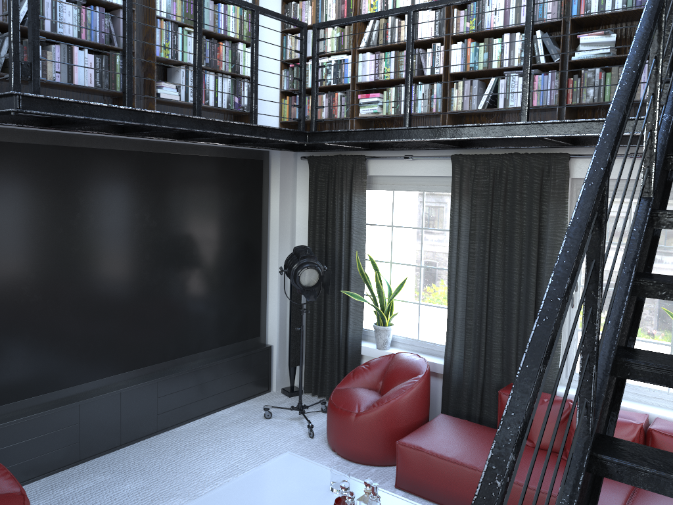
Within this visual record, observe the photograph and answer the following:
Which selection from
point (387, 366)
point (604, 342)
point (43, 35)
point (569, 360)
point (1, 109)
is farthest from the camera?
point (387, 366)

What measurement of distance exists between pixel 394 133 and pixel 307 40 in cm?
182

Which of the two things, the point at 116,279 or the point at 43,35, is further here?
the point at 116,279

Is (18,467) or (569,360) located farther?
(569,360)

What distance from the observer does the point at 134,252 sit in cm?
464

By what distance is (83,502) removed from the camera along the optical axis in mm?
3806

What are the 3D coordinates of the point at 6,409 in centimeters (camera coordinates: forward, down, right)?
(394, 122, -223)

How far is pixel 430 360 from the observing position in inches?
199

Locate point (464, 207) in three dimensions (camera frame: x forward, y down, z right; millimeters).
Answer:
(4704, -175, 1038)

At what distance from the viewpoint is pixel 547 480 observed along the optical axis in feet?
11.6

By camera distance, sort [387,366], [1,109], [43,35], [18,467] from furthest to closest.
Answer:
[387,366] → [18,467] → [43,35] → [1,109]

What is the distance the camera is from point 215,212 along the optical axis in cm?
528

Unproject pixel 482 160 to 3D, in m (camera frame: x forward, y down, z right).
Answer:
(4.61, -0.54, 1.16)

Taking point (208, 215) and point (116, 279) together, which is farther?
point (208, 215)

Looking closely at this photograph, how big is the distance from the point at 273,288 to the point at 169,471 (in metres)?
2.08

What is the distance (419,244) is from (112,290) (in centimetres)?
262

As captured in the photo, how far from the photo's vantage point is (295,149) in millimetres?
5815

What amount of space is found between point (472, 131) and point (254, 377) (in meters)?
3.30

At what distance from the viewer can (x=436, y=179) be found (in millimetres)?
5118

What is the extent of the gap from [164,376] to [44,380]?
979 mm

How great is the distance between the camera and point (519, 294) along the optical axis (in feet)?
14.7

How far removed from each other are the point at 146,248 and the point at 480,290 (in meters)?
2.73

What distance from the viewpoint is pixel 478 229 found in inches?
183
